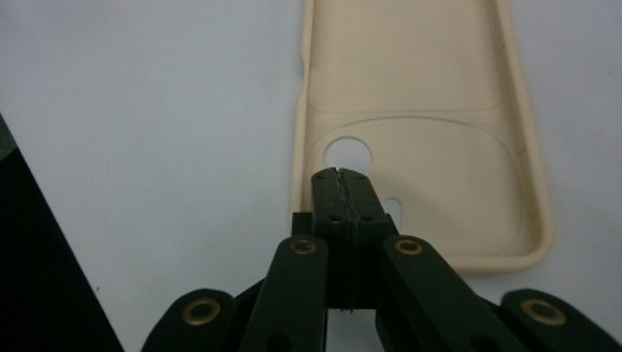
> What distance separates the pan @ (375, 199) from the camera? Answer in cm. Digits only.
Pan not found
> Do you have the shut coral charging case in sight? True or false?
False
